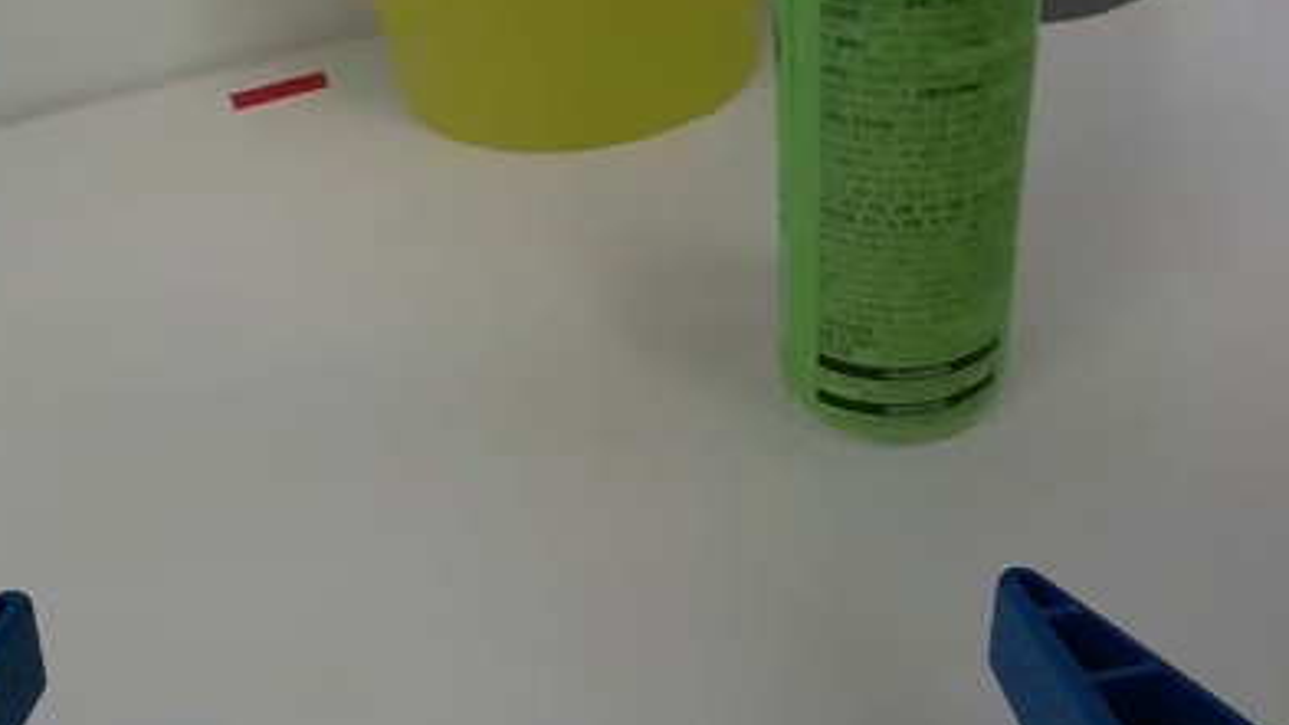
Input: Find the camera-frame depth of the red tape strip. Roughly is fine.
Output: Estimated at 60 centimetres.
